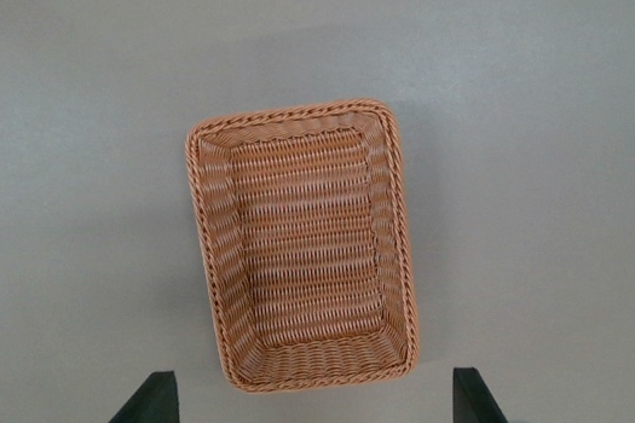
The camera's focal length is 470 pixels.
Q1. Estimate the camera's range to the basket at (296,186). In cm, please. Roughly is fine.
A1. 60 cm

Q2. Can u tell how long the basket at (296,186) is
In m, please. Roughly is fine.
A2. 0.34 m

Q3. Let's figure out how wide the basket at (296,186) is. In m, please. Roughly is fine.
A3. 0.24 m

